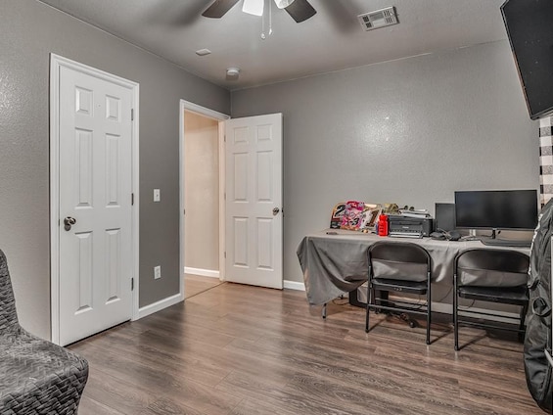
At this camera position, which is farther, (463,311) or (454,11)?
(463,311)

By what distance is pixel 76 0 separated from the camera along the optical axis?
2.25 meters

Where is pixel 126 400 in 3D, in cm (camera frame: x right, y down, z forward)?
(-85, 110, 182)

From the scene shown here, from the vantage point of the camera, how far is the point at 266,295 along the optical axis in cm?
378

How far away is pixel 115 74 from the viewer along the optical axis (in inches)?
110

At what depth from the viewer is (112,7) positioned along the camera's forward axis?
2.34 m

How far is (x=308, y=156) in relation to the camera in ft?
12.9

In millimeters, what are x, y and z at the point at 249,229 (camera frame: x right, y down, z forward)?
(-354, 279, 4123)

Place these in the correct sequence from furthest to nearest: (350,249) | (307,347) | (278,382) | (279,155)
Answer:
(279,155) → (350,249) → (307,347) → (278,382)

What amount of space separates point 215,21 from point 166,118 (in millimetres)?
1168

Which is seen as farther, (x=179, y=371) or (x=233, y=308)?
(x=233, y=308)

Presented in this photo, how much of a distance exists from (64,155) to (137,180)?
27.3 inches

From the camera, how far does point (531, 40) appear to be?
159 centimetres

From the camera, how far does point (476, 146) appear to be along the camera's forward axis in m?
3.13

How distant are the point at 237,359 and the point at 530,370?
1721 millimetres

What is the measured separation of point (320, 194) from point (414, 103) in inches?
54.1

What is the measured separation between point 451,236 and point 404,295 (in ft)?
2.93

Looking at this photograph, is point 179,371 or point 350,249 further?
point 350,249

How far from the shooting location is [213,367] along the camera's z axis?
2.18m

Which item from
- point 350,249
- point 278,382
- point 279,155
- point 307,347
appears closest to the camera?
point 278,382

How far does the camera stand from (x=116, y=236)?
2.85 meters

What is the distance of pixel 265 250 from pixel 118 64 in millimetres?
2509

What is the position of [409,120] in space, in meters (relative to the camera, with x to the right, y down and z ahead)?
(1.37, -0.90, 3.39)
